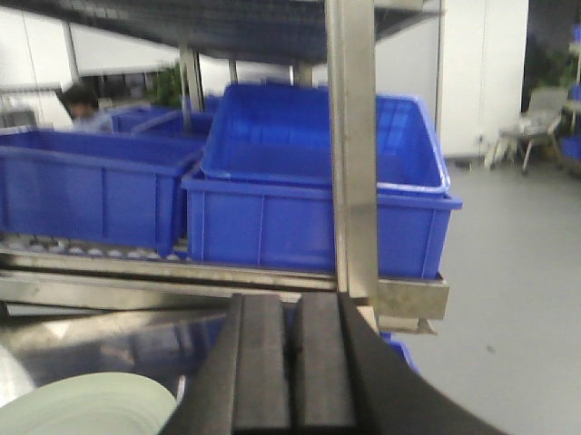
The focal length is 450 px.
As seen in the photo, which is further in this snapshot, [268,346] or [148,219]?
[148,219]

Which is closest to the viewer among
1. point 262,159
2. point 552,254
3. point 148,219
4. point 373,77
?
point 373,77

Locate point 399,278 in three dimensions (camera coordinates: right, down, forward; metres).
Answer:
(0.185, 0.129, 0.760)

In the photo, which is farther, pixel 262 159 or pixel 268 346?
pixel 262 159

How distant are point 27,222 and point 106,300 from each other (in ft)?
0.86

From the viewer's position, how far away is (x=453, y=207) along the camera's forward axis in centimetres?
73.2

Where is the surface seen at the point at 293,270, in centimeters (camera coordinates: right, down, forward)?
(0.6, 11.6, 76.2)

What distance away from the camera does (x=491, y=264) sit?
2.51 metres

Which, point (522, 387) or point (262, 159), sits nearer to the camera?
point (262, 159)

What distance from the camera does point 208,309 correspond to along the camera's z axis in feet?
2.35

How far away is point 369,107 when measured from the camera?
620 millimetres

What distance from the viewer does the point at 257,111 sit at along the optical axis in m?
0.97

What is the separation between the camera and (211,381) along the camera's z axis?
0.268ft

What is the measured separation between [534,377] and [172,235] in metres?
1.42

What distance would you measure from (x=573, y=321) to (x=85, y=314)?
6.394 feet

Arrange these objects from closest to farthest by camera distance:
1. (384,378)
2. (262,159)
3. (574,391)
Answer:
(384,378)
(262,159)
(574,391)

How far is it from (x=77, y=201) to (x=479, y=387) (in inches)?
56.04

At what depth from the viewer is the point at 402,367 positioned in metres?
0.08

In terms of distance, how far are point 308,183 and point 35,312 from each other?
1.616 ft

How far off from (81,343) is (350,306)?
2.081ft

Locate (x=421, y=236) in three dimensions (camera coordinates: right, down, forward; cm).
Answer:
(22.0, 5.6, 75.3)

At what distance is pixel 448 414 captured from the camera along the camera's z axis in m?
0.07

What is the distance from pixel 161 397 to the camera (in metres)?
0.48
